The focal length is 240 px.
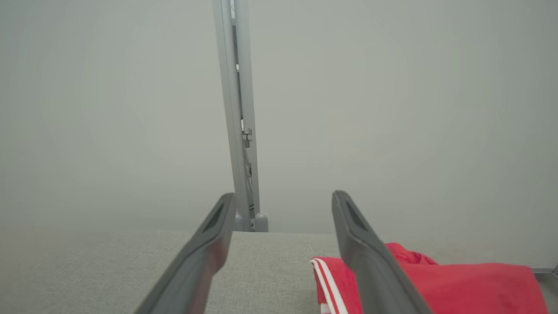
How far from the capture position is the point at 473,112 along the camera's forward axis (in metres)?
0.540

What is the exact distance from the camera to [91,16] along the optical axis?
0.546 metres

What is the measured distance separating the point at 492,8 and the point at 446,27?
95mm

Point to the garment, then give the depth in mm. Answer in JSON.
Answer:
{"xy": [453, 289], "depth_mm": 215}

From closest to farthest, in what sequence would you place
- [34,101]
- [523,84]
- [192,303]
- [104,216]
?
[192,303], [523,84], [34,101], [104,216]

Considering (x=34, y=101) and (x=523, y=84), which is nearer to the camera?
(x=523, y=84)

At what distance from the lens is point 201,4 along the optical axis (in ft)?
1.681

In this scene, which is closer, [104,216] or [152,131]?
[152,131]

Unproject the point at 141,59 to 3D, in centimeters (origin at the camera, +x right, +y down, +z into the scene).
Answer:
(-33.5, -23.7, 57.2)

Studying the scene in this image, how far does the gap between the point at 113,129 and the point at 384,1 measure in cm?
73.0

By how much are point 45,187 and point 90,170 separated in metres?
0.195

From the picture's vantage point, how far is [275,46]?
541 millimetres

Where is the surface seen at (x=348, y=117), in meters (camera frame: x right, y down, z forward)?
(0.168, -0.095, 0.578)

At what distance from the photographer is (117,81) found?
0.596 m

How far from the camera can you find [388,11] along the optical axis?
1.613 feet

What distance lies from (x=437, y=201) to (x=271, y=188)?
44.2 cm

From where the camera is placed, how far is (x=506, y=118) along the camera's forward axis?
1.753ft

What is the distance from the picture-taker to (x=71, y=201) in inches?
29.22
